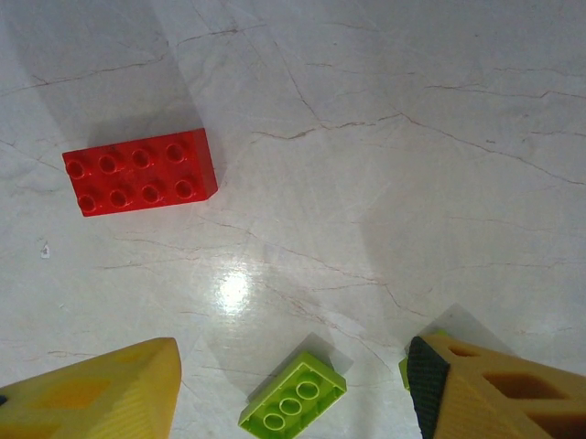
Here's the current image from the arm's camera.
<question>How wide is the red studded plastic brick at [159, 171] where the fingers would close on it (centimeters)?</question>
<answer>Approx. 3.1cm</answer>
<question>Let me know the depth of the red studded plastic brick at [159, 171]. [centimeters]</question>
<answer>Approx. 16.1cm</answer>
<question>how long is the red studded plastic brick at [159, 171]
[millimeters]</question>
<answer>Approx. 65mm</answer>
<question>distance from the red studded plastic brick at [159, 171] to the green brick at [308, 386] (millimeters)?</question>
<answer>Approx. 144mm</answer>
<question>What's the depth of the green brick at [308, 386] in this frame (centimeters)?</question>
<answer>Approx. 20.6cm</answer>
